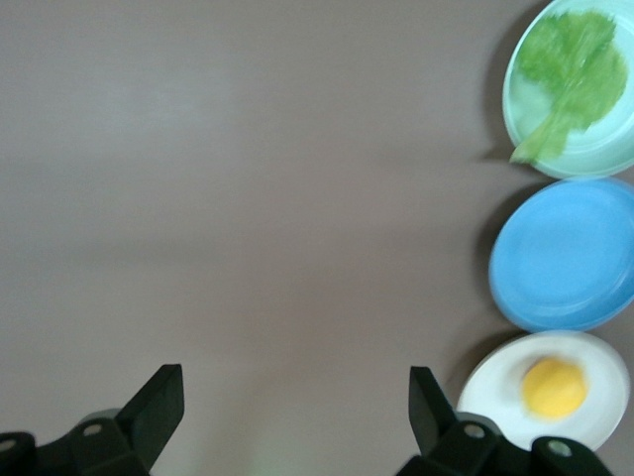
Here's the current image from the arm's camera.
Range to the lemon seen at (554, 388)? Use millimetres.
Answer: Estimated at 491 millimetres.
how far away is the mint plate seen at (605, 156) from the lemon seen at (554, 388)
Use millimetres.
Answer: It's about 292 millimetres.
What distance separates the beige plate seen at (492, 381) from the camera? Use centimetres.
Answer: 52.4 centimetres from the camera.
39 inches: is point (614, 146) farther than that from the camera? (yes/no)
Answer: No
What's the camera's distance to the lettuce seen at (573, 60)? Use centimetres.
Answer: Around 39.7 centimetres.
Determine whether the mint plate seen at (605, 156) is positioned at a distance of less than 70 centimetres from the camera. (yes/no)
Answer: Yes
